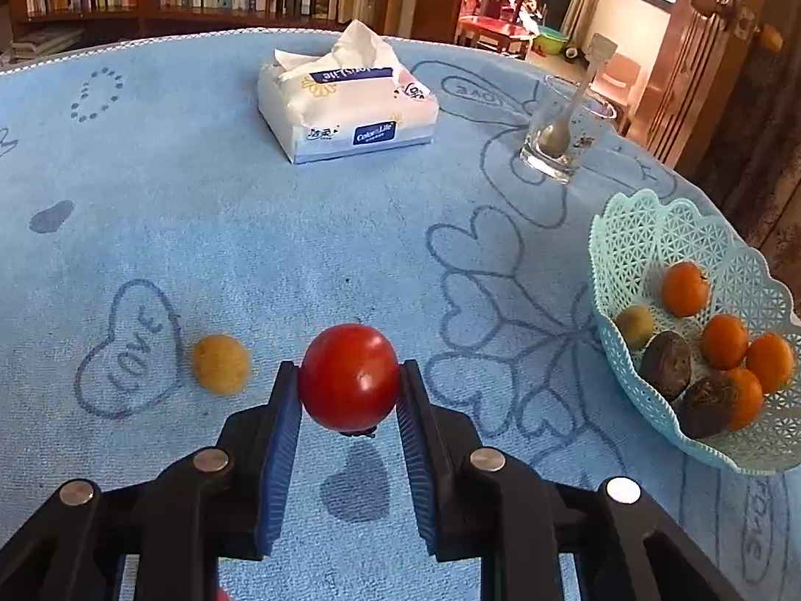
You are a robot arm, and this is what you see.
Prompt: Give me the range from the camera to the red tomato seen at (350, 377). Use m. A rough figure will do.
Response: about 0.11 m

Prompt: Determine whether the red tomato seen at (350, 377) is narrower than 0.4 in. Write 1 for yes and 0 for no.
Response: 0

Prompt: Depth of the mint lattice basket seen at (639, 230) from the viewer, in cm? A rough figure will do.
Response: about 28 cm

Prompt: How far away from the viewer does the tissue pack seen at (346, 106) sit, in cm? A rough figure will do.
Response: about 32 cm

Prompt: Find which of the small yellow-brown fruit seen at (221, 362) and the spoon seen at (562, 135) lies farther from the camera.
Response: the spoon

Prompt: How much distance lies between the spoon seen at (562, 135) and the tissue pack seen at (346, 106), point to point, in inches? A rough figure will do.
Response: about 7 in

